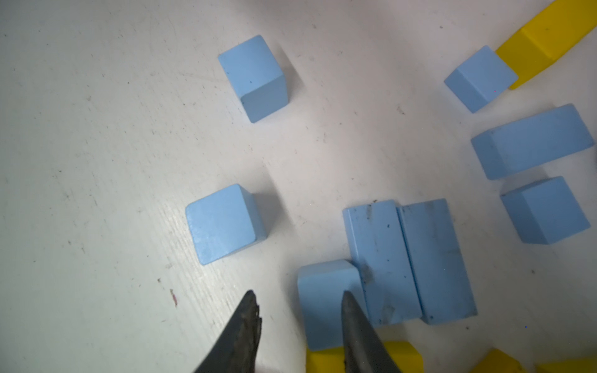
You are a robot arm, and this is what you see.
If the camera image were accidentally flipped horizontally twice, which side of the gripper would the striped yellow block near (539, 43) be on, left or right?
right

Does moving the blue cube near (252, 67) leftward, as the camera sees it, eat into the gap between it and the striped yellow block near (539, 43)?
no

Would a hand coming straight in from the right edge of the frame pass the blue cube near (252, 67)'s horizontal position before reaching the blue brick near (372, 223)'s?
no

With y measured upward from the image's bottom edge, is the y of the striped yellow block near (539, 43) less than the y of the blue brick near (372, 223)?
no

